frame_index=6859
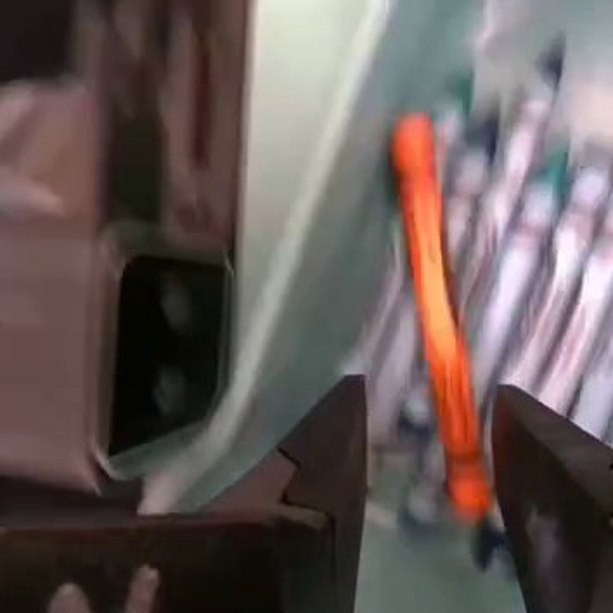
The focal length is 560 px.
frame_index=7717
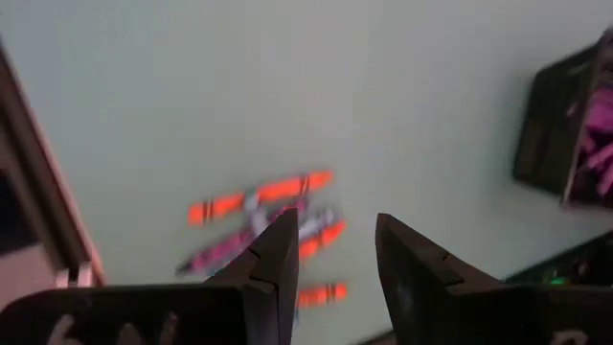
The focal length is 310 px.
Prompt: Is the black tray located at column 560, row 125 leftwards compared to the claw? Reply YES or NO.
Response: NO

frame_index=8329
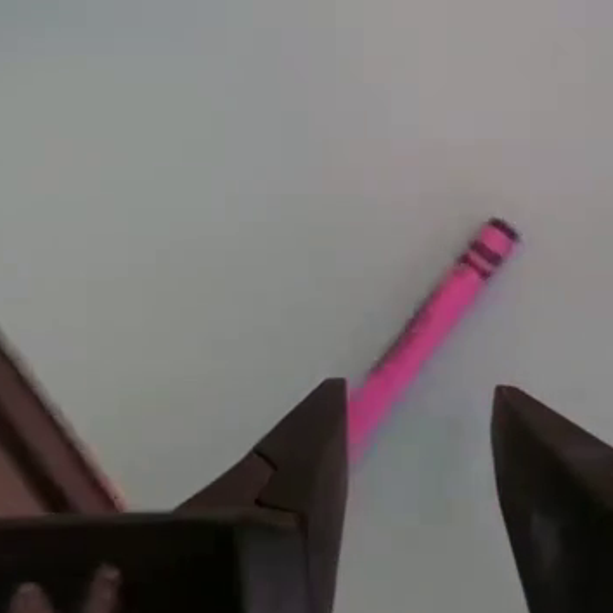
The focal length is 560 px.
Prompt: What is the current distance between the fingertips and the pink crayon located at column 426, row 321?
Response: approximately 1.1 inches

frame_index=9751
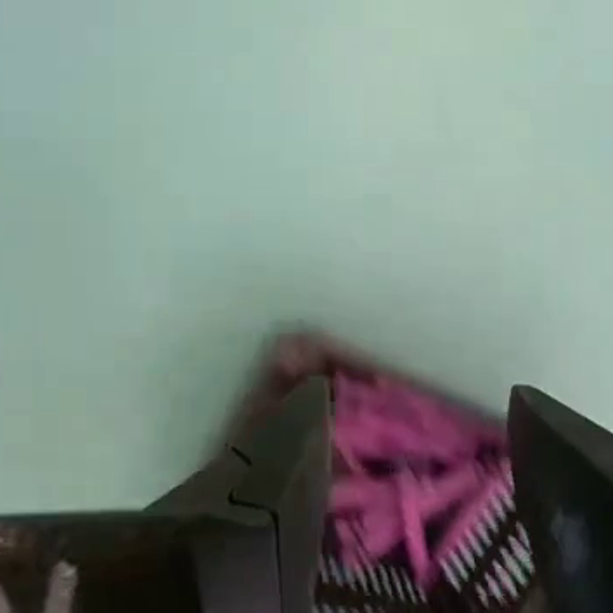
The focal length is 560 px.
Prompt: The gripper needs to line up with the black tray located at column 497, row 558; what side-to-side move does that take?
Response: 1.7 inches right

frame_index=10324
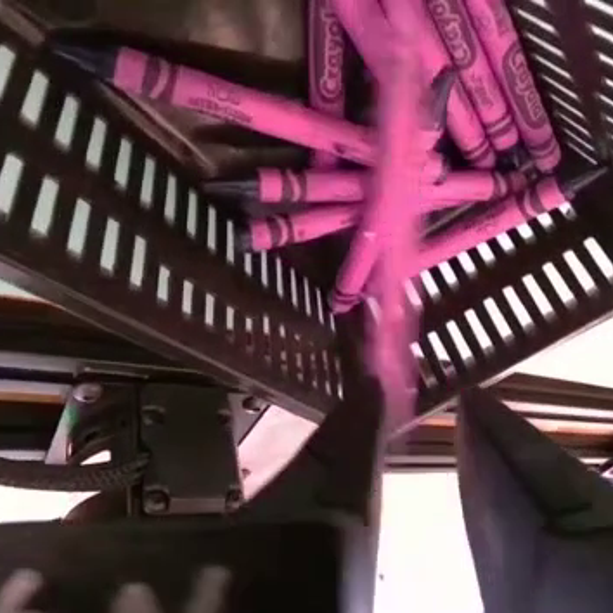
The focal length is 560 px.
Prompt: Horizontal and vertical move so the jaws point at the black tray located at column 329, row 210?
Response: 0.9 inches left, 1.0 inches up

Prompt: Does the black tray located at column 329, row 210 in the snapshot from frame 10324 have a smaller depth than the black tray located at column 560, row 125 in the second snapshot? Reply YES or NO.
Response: YES

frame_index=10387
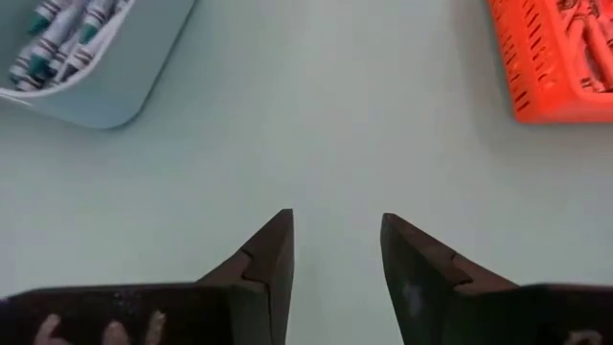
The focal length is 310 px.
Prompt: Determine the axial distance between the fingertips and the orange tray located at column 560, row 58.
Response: approximately 3.0 inches

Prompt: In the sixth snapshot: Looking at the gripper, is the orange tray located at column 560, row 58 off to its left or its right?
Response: right

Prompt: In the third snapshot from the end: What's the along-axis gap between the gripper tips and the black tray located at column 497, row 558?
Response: approximately 3.6 inches

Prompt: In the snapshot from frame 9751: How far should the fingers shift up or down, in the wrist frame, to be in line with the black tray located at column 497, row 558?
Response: 5.0 inches down

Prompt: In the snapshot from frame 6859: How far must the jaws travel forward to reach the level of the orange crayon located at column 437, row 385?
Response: approximately 0.4 inches

